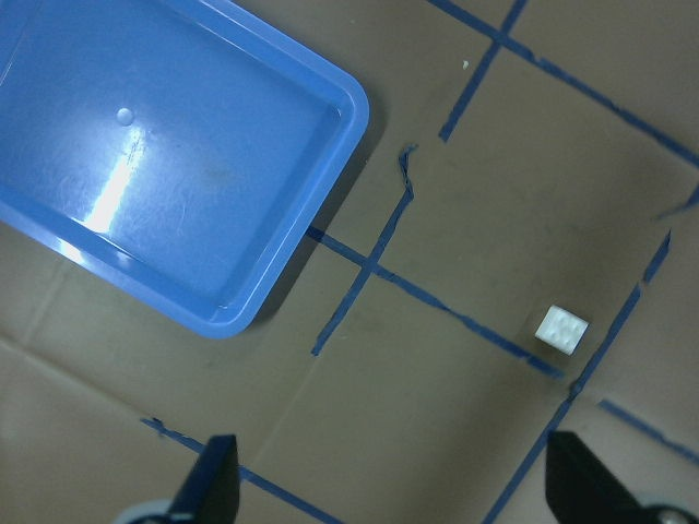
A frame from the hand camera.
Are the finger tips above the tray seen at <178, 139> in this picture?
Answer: no
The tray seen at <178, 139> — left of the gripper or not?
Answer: yes
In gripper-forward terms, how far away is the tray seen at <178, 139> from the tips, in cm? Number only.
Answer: 32.1
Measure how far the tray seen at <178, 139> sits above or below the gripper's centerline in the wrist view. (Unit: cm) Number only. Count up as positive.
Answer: +14.3
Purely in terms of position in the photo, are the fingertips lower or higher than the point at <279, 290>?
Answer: lower
